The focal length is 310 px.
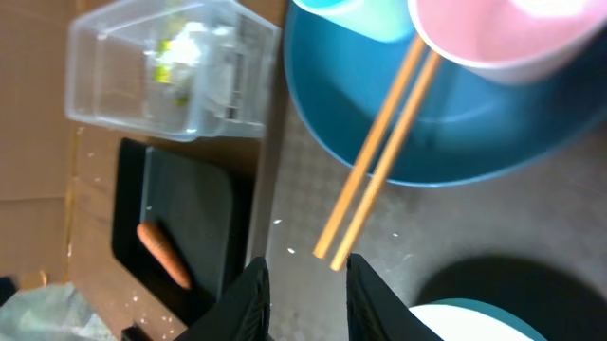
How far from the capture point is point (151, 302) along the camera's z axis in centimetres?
47.4

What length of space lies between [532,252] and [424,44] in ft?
0.46

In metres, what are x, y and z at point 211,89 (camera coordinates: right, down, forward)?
(-0.071, -0.064, 0.244)

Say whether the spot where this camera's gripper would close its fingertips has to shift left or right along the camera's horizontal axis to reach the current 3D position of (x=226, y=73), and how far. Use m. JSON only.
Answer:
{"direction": "left", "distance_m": 0.061}

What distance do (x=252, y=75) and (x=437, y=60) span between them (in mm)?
154

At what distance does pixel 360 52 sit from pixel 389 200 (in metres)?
0.12

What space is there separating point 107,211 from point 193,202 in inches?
11.64

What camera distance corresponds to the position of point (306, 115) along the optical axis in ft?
0.73

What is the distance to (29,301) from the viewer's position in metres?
0.70

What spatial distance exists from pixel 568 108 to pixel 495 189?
0.203ft

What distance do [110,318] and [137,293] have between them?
135 millimetres

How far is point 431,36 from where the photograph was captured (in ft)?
0.44

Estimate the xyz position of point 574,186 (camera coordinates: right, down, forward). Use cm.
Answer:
(15.1, 0.9, 16.9)

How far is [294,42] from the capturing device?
230 mm

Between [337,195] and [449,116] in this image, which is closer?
[449,116]

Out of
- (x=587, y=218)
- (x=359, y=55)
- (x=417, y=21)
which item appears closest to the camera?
(x=417, y=21)

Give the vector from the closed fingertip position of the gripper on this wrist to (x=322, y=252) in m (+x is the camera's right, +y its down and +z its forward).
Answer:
(0.014, 0.016, 0.095)

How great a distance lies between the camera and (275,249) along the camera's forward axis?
0.31 m

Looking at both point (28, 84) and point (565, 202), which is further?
point (28, 84)

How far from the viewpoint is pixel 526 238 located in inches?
7.14

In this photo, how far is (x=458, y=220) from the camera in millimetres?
205

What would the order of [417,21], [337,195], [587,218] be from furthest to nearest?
1. [337,195]
2. [587,218]
3. [417,21]

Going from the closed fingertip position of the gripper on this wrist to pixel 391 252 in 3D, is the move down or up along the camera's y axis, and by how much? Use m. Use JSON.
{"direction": "down", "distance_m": 0.028}

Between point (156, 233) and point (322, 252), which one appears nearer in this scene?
point (322, 252)

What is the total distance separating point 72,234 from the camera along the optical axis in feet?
2.33

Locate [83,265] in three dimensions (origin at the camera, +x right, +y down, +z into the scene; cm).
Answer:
(-47.4, 21.1, 66.6)

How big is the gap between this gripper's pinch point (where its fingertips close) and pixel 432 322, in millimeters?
118
